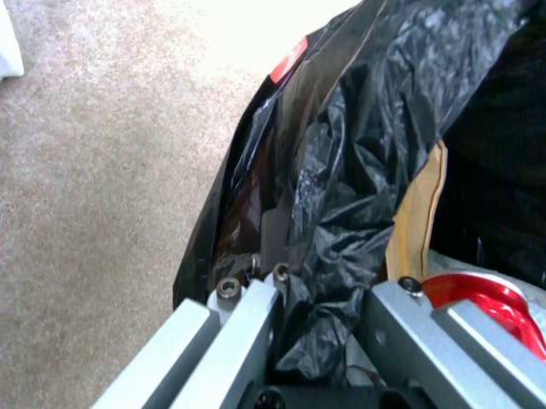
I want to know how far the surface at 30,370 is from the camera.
283 mm
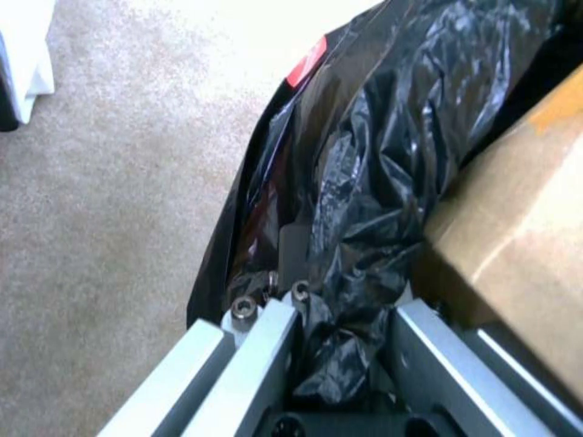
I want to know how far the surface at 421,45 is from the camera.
75 mm
